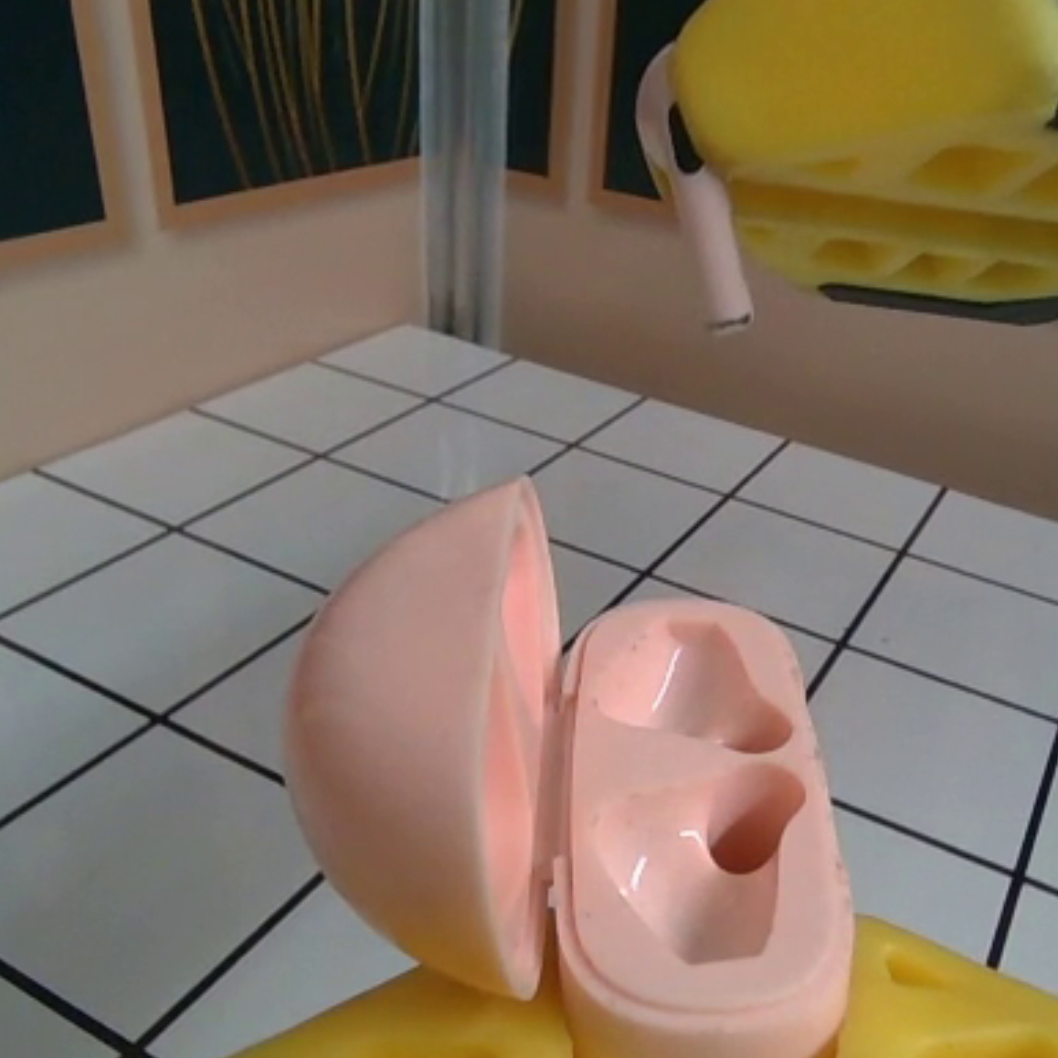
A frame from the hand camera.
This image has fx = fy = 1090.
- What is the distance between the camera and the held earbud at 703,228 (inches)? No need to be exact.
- 5 inches
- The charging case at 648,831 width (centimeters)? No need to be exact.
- 4 centimeters
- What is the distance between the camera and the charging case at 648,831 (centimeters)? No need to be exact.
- 8 centimeters
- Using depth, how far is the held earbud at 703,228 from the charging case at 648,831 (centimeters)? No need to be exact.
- 7 centimeters
